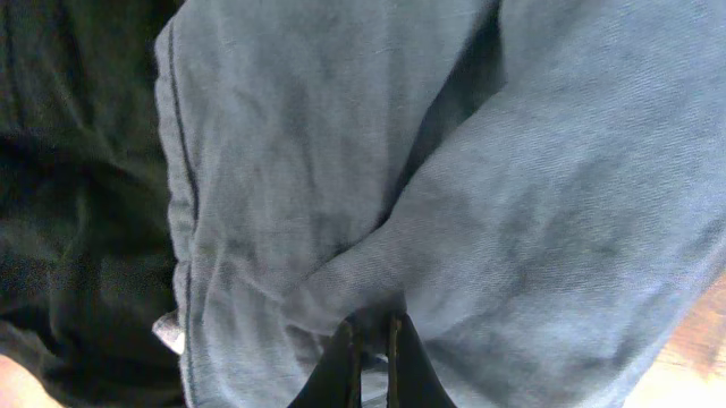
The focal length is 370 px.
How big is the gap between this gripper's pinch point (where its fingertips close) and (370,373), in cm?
1.7

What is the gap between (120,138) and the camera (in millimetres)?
135

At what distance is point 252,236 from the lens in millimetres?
102

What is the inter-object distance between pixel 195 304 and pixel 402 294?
2.39 inches

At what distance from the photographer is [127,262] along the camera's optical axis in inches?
5.67

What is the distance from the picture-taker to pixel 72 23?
114 mm

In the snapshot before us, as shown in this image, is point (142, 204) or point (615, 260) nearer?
point (615, 260)

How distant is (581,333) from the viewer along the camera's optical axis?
0.092 metres

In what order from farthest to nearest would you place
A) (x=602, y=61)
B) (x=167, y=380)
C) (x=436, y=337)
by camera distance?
(x=167, y=380), (x=436, y=337), (x=602, y=61)

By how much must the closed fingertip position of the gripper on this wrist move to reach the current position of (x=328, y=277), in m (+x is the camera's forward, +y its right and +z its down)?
(0.006, -0.008, -0.015)

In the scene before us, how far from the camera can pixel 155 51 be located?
0.357ft

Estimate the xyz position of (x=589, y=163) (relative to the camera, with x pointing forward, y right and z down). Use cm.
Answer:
(8.7, 5.4, -0.9)

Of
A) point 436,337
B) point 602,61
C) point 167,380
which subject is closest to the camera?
point 602,61

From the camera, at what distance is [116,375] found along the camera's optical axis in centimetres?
14.2

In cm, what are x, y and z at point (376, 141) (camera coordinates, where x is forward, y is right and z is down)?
(9.7, 0.4, -1.6)

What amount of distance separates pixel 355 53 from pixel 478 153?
0.130 feet

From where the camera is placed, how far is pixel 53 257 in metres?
0.141

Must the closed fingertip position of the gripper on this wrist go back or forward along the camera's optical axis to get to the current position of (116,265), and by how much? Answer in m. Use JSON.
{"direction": "forward", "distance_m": 0.048}

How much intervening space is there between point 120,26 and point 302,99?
0.069 meters

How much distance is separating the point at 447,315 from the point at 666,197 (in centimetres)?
5.9

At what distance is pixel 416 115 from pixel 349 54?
0.90 inches

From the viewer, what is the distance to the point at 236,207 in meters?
0.102

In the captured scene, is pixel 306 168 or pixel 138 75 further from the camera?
pixel 138 75

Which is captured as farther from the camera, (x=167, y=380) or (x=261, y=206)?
(x=167, y=380)

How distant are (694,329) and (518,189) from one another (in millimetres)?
108

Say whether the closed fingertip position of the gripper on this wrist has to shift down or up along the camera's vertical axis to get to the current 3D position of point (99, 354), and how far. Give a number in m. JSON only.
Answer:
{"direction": "down", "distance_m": 0.024}

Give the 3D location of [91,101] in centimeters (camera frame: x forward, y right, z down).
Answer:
(12.6, -9.3, -3.5)
